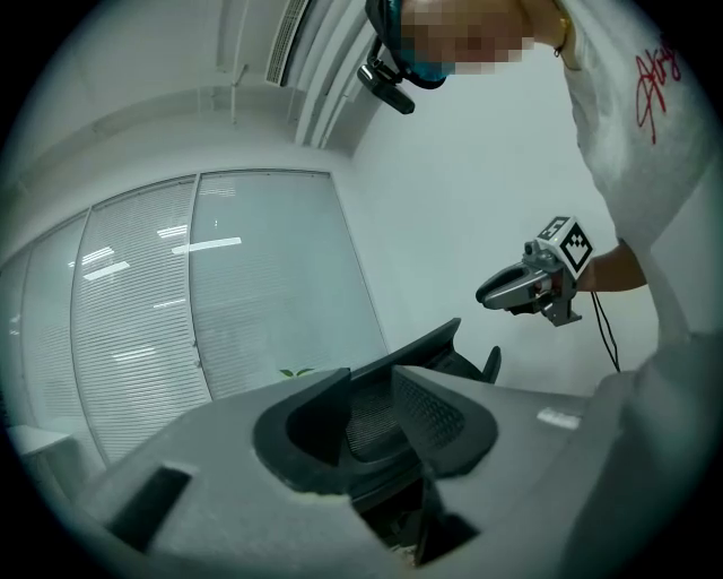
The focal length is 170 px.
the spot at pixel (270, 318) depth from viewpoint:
97.2 centimeters
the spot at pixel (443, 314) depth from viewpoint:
105.6 centimeters
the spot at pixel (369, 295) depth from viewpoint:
131.1 centimeters
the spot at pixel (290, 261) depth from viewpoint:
112.2 centimeters
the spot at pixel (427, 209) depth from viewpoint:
106.0 centimeters
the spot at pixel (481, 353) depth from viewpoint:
85.4 centimeters
